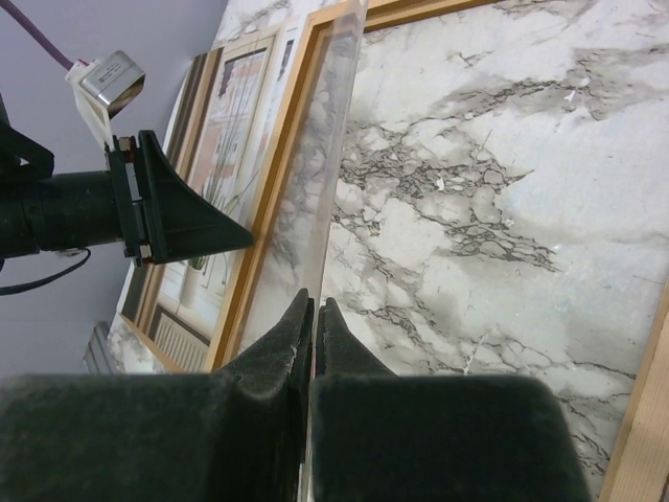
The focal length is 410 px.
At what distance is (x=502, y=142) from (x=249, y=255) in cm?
23.2

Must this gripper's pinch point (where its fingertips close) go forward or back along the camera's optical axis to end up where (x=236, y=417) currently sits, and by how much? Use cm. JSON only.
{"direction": "back", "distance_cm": 10.6}

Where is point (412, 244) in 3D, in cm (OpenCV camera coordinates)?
(5.0, -0.7, 27.6)

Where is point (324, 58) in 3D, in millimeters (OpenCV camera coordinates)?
(-12, -179, 372)

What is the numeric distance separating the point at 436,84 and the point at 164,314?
410 millimetres

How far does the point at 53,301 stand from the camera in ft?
2.097

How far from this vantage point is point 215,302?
42.7 centimetres

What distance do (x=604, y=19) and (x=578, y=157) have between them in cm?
7.7

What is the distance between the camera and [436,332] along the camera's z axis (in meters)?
0.251

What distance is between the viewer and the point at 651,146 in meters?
0.191

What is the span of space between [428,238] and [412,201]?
0.101 feet

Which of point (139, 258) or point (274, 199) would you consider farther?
point (274, 199)

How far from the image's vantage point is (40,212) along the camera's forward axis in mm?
271

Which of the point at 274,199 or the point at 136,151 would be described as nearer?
the point at 136,151

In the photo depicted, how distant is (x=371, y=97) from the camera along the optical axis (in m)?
0.331

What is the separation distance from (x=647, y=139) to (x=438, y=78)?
14.0 cm

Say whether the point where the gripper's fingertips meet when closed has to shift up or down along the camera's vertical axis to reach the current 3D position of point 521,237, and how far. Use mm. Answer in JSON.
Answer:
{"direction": "up", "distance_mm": 28}

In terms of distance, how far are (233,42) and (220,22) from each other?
0.439 feet

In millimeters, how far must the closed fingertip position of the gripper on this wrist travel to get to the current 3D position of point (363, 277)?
153

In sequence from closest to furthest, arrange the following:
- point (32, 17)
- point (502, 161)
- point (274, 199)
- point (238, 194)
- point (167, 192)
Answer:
1. point (502, 161)
2. point (167, 192)
3. point (274, 199)
4. point (238, 194)
5. point (32, 17)

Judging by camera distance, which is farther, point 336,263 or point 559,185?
point 336,263

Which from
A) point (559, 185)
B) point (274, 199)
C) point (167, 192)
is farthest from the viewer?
point (274, 199)

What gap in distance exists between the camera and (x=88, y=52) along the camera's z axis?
0.544 m

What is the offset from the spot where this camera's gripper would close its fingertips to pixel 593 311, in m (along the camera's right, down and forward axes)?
(0.129, 0.008, 0.046)

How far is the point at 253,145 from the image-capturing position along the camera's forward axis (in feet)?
1.439

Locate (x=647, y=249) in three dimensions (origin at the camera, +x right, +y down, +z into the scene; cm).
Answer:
(14.2, -0.2, 18.5)

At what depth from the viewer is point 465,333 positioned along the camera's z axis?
238 mm
